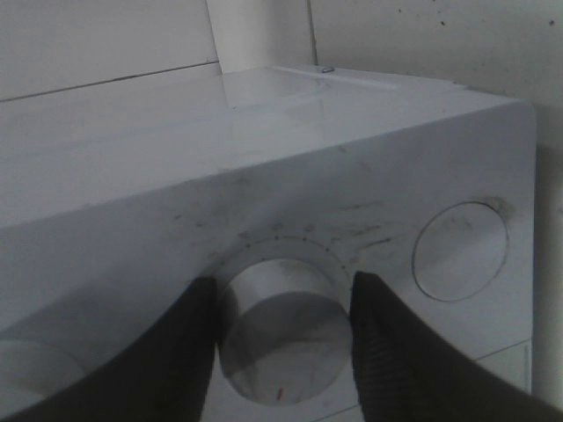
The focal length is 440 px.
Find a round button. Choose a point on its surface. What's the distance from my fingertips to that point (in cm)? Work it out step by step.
Where the fingertips would meet: at (281, 307), depth ≈ 12.0 cm
Round button: at (461, 250), depth ≈ 14.6 cm
Ahead = object depth − fingertip depth = 14.6 − 12.0 = 2.6 cm
Right of the fingertips ≈ 6.0 cm
Down from the fingertips ≈ -1.3 cm
Distance = √(ahead² + right² + down²) = √(2.6² + 6.0² + (-1.3)²) = 6.7 cm
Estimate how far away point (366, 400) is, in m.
0.10
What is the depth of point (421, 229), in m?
0.14
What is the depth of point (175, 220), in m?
0.12
